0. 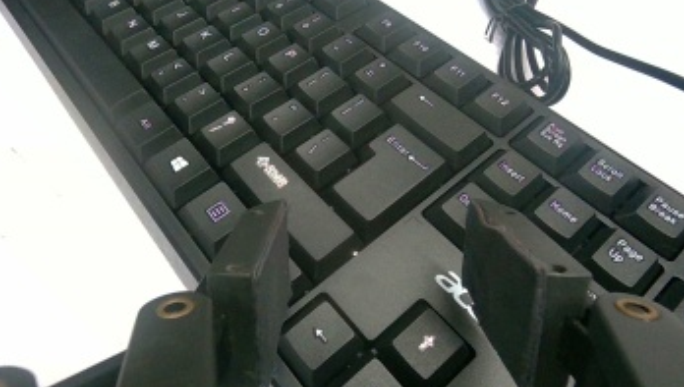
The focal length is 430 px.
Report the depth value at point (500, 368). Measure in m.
0.105
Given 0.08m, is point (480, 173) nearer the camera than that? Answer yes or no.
No.
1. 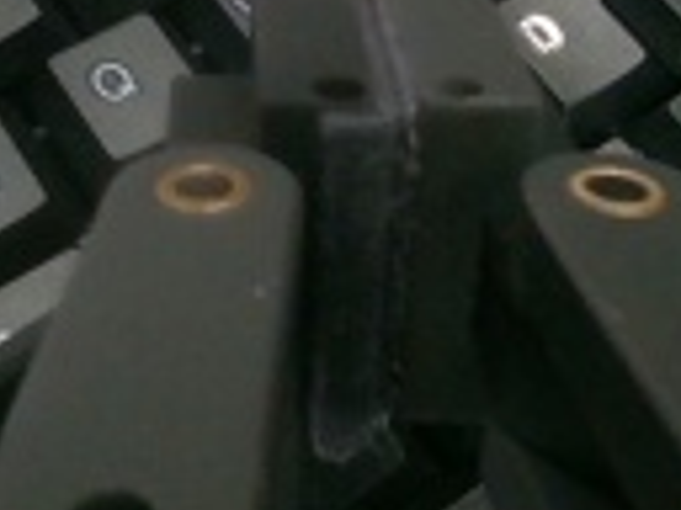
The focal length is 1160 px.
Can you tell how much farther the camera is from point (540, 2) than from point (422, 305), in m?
0.038
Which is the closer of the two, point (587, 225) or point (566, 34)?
point (587, 225)
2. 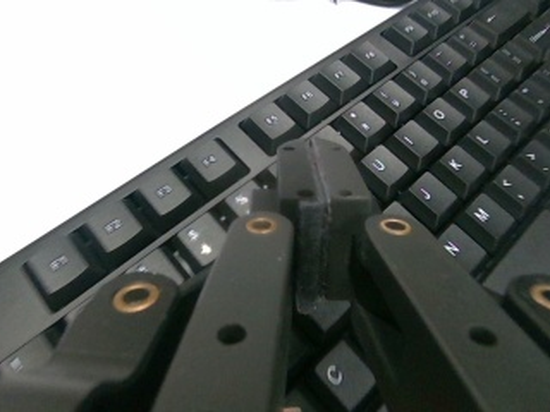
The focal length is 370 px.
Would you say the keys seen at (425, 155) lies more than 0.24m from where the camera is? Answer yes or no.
No.
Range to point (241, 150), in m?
0.136
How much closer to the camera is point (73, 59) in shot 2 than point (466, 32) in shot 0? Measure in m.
0.030
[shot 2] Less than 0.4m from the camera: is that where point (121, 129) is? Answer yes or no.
Yes.
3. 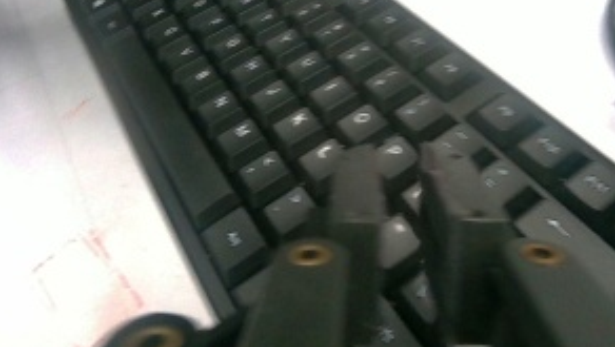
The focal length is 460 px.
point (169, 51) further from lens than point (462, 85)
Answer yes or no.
Yes.
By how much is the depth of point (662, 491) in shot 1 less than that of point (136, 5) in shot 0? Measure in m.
0.131
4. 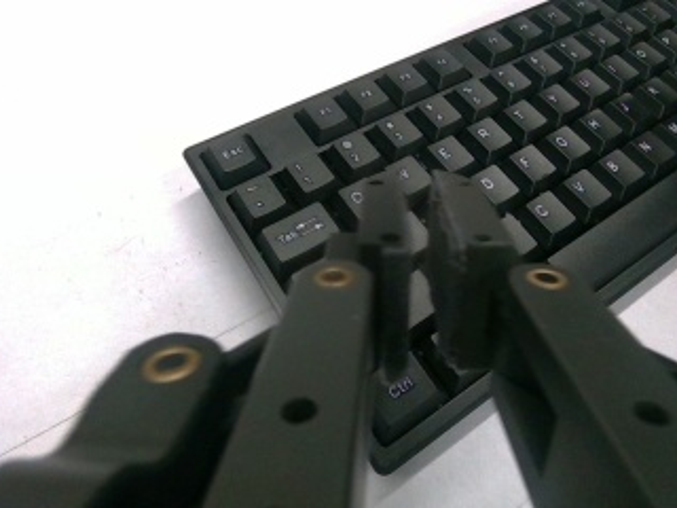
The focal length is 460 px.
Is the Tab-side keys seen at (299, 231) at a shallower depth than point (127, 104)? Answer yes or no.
Yes.
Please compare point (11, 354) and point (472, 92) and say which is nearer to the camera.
point (11, 354)
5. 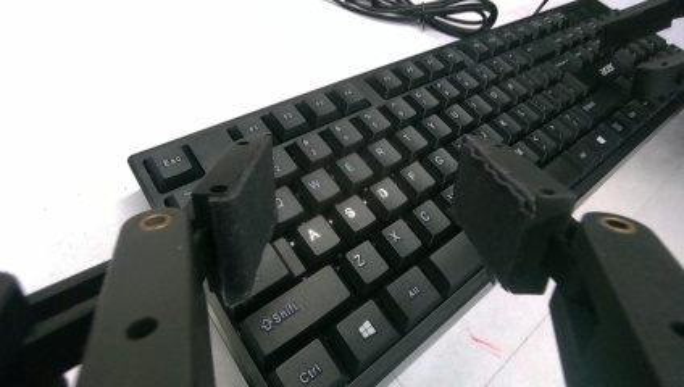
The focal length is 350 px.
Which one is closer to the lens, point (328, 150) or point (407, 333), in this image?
point (407, 333)
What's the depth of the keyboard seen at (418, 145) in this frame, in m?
0.174
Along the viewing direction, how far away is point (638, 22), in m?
0.233
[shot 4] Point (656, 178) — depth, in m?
0.164
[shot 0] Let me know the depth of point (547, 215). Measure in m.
0.123
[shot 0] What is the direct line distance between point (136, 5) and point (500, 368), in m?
0.202
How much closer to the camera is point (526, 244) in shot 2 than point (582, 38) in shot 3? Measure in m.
0.068
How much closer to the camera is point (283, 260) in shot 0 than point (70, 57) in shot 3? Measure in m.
0.159
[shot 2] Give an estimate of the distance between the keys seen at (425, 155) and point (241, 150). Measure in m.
0.068
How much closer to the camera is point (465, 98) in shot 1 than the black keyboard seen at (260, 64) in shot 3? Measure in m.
0.108
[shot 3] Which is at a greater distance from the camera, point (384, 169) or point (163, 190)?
point (163, 190)
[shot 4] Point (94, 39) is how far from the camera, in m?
0.227
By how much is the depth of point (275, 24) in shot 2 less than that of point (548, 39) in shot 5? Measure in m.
0.065
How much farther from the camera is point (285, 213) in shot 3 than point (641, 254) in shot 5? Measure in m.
0.084
